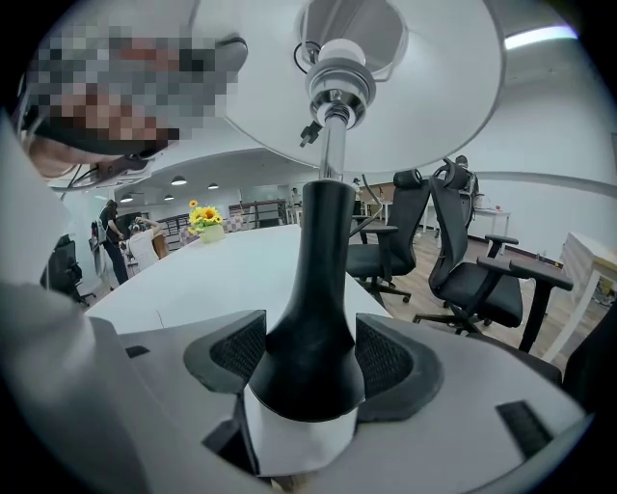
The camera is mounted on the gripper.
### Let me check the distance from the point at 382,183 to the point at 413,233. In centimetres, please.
Roughly 427.1 cm.

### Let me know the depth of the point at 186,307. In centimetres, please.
Roughly 19.8 cm.

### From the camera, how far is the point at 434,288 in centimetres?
Roughly 67.8 cm.

